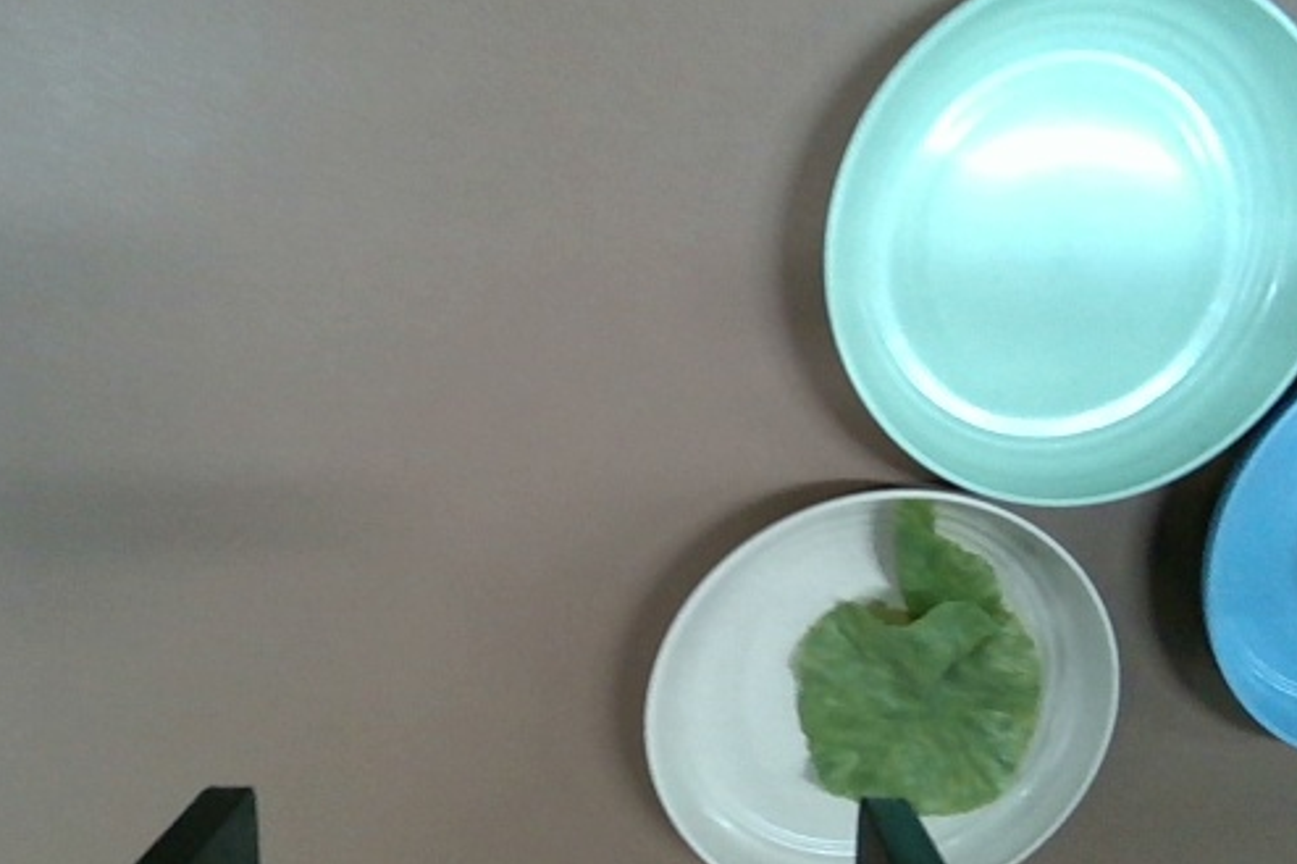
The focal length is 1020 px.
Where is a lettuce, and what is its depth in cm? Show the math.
Position in the image: (922, 697)
Edges: (841, 795), (999, 588)
Size in pixels = √((999 - 841)² + (795 - 588)²) = 260 px
Actual size ≈ 11.6 cm
Depth = focal length × actual size / size in pixels = 1020 × 11.6 / 260 = 45.5 cm
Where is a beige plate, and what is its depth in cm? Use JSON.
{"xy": [733, 726], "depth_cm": 44.0}
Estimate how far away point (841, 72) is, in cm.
37.2
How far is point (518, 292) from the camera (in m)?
0.39
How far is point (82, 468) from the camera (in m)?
0.39
